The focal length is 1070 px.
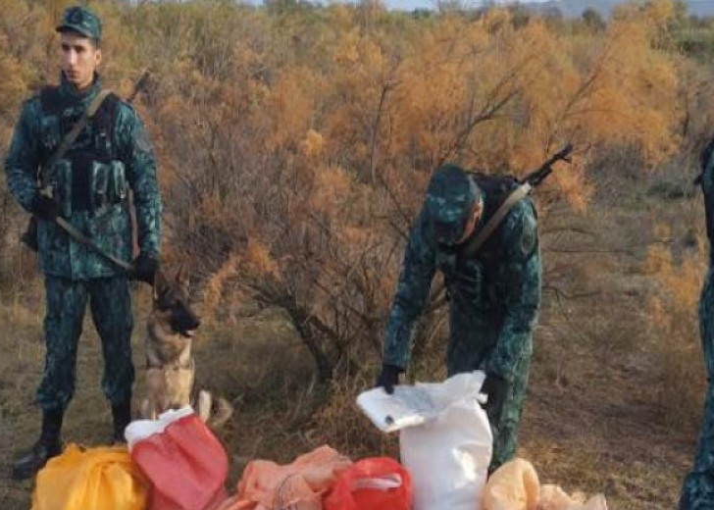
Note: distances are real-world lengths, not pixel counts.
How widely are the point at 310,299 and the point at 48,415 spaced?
1431 millimetres

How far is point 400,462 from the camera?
4403mm

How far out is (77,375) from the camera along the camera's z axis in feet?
20.6

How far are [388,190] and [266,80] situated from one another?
95.0 inches

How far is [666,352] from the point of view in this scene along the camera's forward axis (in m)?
5.82

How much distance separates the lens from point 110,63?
10791 millimetres

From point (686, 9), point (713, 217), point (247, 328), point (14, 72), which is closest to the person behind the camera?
point (713, 217)

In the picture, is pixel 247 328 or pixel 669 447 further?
pixel 247 328

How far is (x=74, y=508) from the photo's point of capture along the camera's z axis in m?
3.91

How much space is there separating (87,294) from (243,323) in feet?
7.05

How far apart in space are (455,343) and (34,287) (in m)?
4.57

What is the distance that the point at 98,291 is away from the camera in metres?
4.76

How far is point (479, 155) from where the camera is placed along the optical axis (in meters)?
5.70

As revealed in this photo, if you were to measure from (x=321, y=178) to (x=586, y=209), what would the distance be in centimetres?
149

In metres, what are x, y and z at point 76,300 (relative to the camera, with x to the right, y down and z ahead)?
(-1.24, 0.20, 4.76)

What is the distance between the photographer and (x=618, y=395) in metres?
5.98

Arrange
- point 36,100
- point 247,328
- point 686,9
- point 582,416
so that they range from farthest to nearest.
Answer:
point 686,9
point 247,328
point 582,416
point 36,100

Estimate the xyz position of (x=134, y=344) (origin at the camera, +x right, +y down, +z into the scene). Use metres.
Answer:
(-1.39, 0.57, 6.72)

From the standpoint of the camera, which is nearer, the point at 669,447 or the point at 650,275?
the point at 669,447

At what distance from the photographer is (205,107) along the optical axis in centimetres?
637

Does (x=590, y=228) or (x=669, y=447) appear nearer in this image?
(x=669, y=447)

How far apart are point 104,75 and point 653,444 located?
6695 mm

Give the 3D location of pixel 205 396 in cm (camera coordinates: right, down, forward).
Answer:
(-68, 64, 480)
